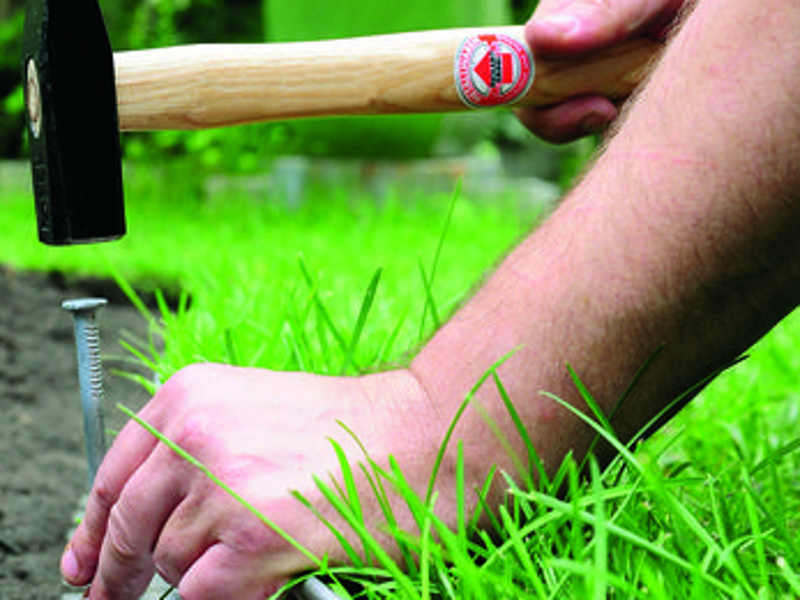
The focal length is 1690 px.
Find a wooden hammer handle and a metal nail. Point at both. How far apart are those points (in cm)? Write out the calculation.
Wooden hammer handle: at (365, 79), depth ≈ 65.0 cm
Metal nail: at (93, 455), depth ≈ 58.2 cm
Offset across the image ≈ 17.0 cm
Depth offset = 65.0 - 58.2 = 6.8 cm
Straight-line distance = √(offset across the image² + depth offset²) = √(17.0² + 6.8²) = 18.3 cm
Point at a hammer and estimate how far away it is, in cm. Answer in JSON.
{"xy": [240, 86], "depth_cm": 64.6}
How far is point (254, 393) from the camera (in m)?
0.560
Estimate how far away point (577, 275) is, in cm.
52.2
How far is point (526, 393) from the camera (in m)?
0.533
